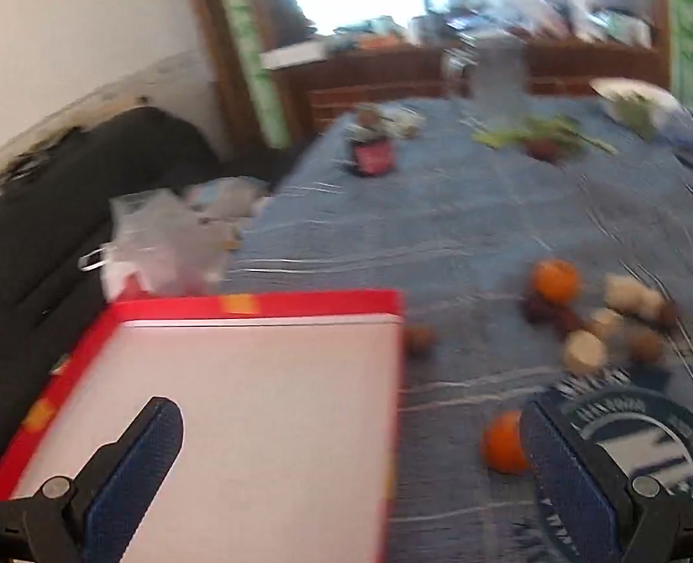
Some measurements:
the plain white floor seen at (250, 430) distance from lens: 9.0 inches.
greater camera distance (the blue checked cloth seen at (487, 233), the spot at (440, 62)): The spot at (440, 62).
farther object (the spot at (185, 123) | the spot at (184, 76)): The spot at (184, 76).
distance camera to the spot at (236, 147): 59.2 inches.
